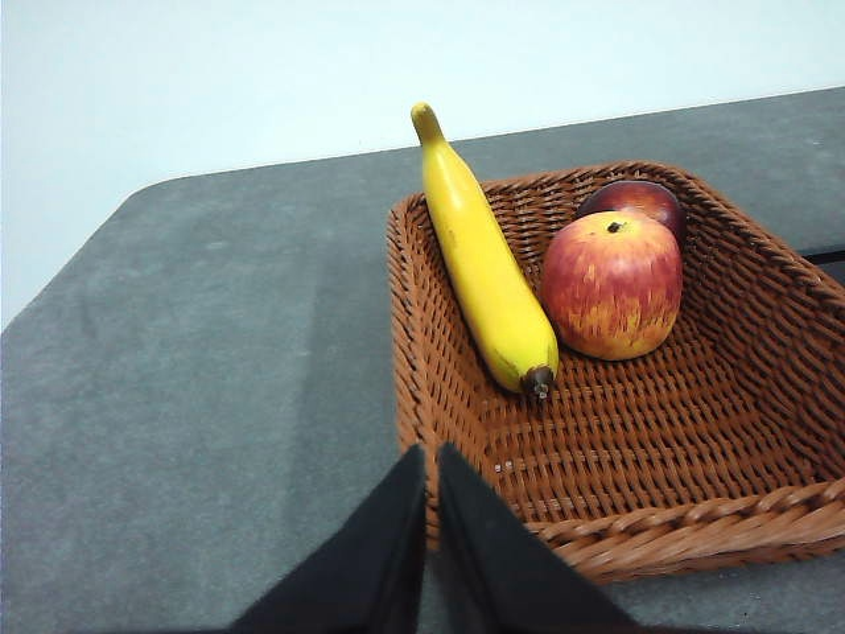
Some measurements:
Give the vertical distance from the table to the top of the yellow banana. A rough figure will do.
11 cm
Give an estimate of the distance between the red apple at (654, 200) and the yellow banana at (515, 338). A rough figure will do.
13 cm
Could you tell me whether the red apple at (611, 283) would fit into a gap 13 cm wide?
Yes
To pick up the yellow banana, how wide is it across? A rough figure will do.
4 cm
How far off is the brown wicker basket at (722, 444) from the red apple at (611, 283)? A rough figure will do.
8 cm
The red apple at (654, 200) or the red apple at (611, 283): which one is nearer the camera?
The red apple at (611, 283)
